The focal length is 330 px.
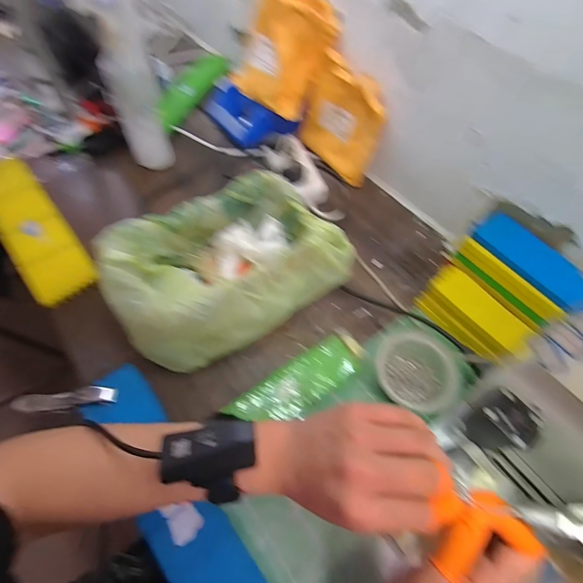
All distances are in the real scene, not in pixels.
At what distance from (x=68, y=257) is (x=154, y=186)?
0.222 m

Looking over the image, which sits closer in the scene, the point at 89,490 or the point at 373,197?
the point at 89,490

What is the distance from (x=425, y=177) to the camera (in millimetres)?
570

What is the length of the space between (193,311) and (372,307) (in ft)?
0.864

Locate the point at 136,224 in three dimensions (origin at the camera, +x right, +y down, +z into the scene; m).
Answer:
(-0.190, -0.082, 0.410)

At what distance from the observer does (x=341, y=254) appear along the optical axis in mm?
474

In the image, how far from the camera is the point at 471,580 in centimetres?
22.8

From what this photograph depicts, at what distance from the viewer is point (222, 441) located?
0.240 meters

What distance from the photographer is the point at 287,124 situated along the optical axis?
0.644 m

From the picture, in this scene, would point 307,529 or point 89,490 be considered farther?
point 307,529

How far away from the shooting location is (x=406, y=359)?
430mm

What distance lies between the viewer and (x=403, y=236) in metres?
0.582

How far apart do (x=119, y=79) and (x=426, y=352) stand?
0.623 metres

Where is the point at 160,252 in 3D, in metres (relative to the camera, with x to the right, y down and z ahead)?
(-0.166, -0.050, 0.422)

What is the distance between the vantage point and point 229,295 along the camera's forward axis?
39.2 centimetres

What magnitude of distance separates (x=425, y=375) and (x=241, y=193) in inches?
13.34

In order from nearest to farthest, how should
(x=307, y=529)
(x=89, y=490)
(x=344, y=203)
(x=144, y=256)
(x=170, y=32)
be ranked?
1. (x=89, y=490)
2. (x=307, y=529)
3. (x=144, y=256)
4. (x=344, y=203)
5. (x=170, y=32)

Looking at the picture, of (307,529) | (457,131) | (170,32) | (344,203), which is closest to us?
(307,529)

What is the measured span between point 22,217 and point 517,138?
76.9 cm

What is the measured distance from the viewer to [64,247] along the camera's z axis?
19.83 inches

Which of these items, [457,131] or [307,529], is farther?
[457,131]

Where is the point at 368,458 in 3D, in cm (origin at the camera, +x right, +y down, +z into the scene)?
(5.3, 11.5, 23.0)

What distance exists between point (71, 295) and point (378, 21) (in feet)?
1.988
